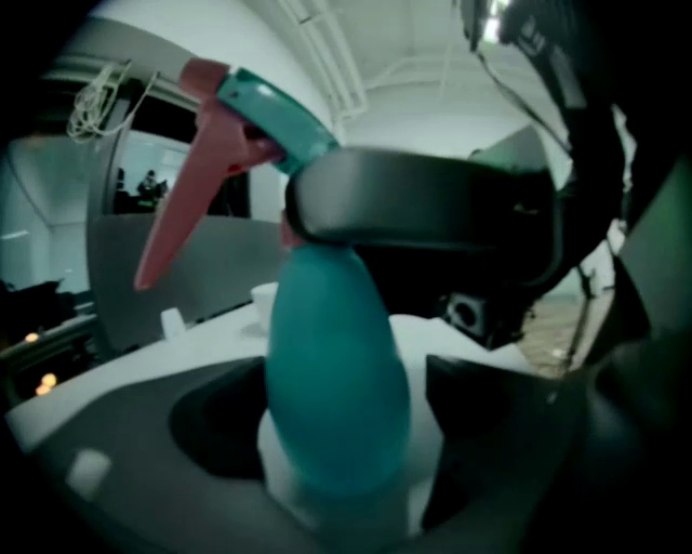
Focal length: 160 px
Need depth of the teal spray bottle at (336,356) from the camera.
0.047 meters
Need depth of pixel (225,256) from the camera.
0.354 meters
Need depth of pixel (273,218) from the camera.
0.840 meters
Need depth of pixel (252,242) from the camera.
0.434 meters
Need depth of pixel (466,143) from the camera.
1.408 meters
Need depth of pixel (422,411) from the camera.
0.106 meters
